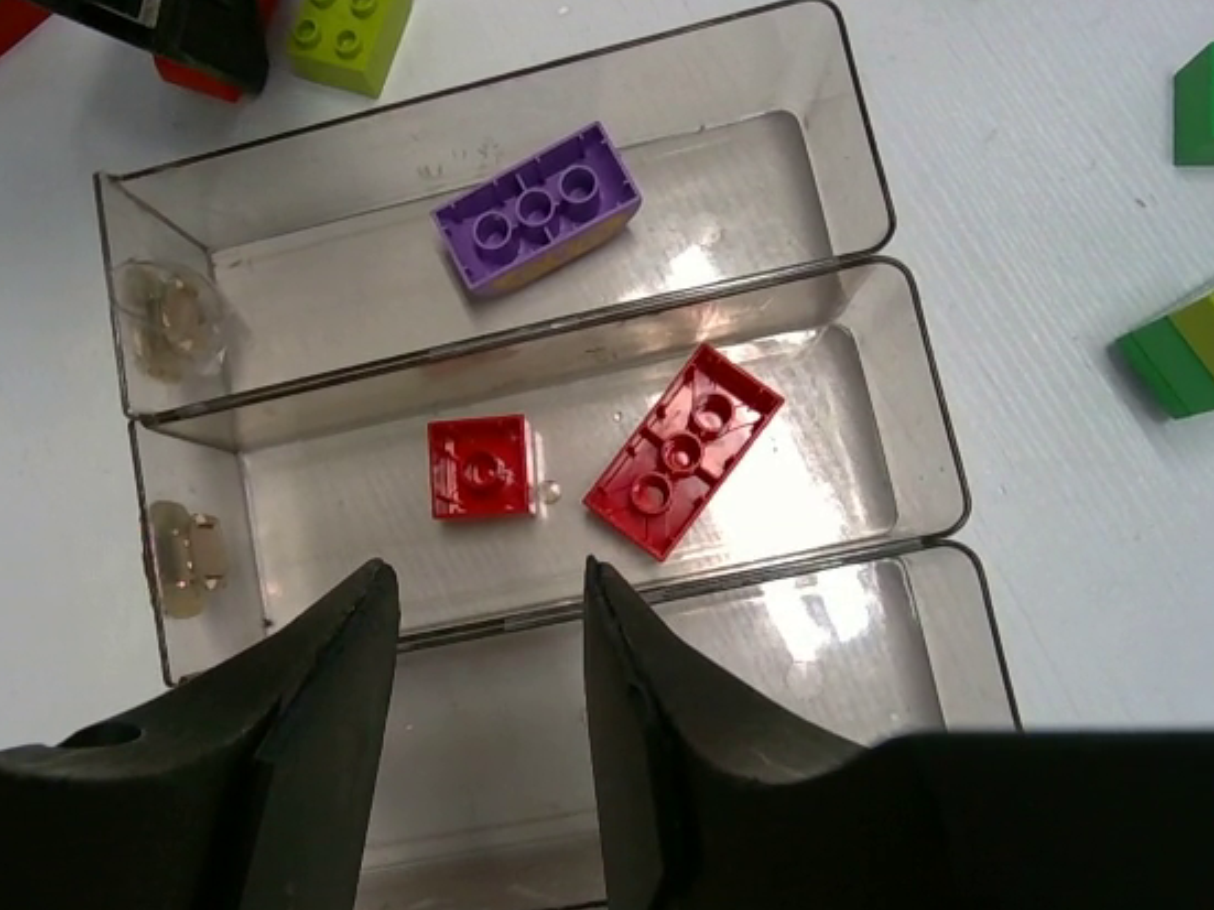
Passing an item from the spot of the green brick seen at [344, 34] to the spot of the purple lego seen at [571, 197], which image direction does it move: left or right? Right
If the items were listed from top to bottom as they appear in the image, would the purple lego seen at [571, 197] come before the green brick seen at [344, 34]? No
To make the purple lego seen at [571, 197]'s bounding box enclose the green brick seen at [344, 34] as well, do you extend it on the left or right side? Left
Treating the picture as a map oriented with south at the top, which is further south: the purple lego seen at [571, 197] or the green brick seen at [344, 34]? The green brick
